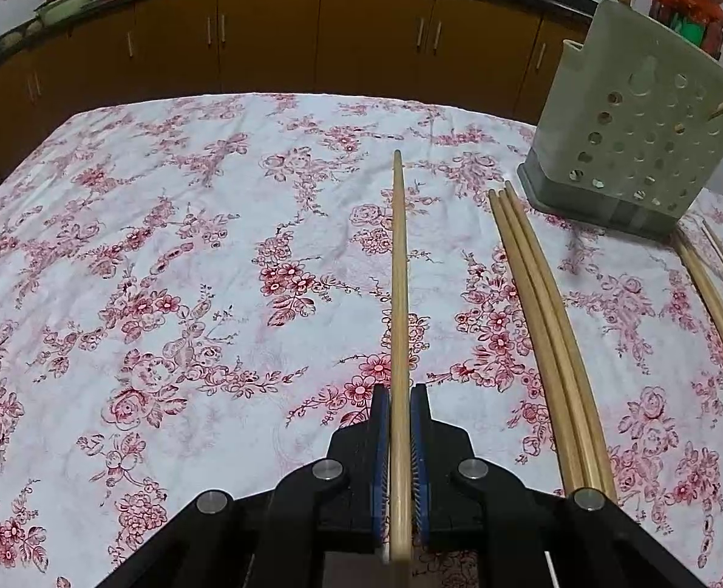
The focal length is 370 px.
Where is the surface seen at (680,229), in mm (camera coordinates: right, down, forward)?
(275, -60, 235)

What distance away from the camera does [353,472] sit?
78 millimetres

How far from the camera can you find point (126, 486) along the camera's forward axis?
0.330ft

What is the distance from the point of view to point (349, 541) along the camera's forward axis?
0.061 metres

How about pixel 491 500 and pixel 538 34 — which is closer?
pixel 491 500

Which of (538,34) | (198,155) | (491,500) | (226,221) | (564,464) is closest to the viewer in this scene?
(491,500)

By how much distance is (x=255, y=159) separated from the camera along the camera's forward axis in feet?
0.756

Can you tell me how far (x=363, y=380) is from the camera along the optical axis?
0.137 m

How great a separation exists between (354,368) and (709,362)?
20.6 centimetres

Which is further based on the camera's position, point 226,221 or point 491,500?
point 226,221

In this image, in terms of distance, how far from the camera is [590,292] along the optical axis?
0.174 metres

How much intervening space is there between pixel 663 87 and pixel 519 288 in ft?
0.488

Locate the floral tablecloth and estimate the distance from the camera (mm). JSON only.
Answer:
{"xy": [158, 304], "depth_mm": 152}

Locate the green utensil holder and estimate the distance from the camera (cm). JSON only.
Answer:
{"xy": [637, 146], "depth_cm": 16.8}

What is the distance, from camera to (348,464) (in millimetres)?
80

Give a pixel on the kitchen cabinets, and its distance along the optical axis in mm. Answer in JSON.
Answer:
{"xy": [279, 36], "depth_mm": 1085}

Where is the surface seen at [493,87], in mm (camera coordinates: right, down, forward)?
(469, -772, 1178)

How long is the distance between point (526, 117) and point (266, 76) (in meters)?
1.007

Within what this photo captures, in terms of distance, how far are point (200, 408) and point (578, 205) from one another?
0.793ft

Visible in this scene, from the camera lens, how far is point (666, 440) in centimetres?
11.8
